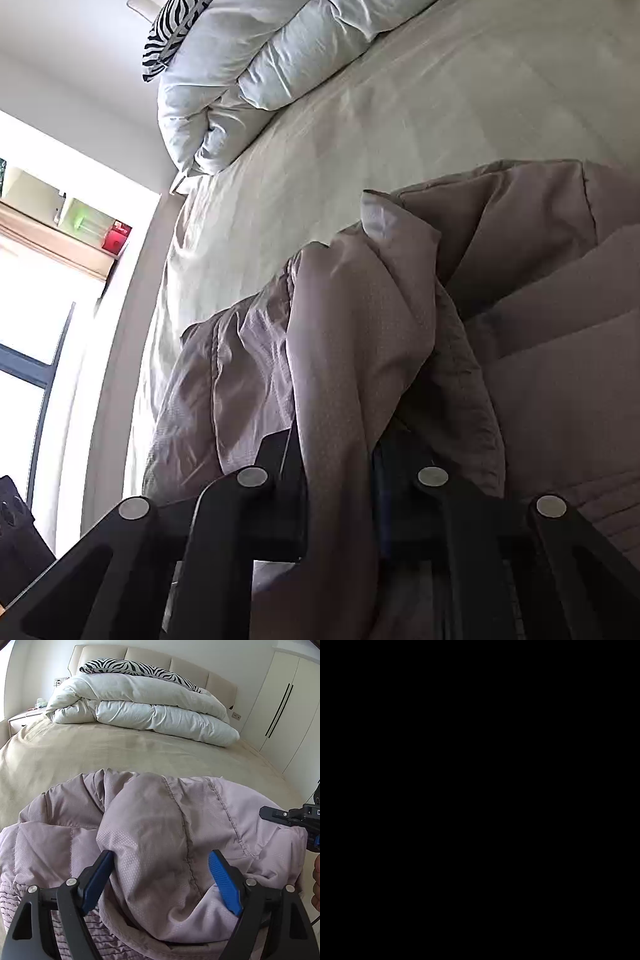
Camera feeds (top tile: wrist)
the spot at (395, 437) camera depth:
0.09 m.
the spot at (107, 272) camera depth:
2.32 m.
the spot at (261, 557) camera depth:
0.07 m.
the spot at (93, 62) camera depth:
1.49 m.
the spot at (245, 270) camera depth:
0.48 m.
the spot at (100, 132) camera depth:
1.70 m.
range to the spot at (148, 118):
1.86 m.
